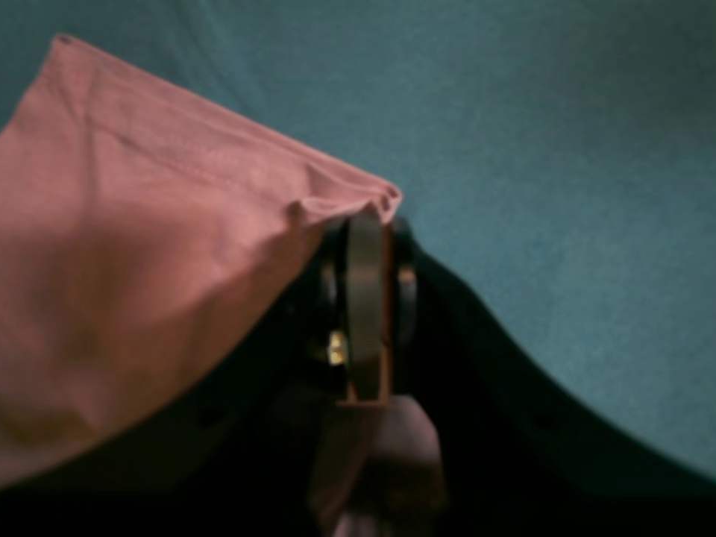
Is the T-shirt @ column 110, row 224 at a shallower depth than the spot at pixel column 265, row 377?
Nope.
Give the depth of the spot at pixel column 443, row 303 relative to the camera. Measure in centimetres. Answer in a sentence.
The distance between the lens and the spot at pixel column 443, row 303 is 8.1 centimetres.
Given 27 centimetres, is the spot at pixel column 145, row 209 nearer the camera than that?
Yep.
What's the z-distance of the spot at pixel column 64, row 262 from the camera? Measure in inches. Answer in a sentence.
Measured from the camera, the spot at pixel column 64, row 262 is 5.5 inches away.
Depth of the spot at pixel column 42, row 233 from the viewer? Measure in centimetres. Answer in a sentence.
Seen from the camera, the spot at pixel column 42, row 233 lies at a depth of 13.8 centimetres.
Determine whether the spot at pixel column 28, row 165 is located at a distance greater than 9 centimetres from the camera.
Yep.
